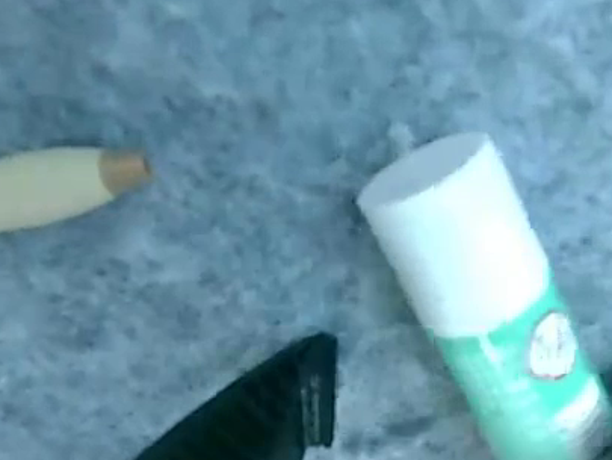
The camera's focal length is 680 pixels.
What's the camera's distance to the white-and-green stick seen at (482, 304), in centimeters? The white-and-green stick seen at (482, 304) sits about 10 cm away.
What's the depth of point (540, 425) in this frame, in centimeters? That's 10 cm.
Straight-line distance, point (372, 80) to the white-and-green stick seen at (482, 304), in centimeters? 4 cm or so.
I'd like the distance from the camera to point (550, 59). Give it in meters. The camera is 0.10 m from point (550, 59).
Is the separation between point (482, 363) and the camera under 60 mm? no
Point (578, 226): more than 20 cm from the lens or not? no
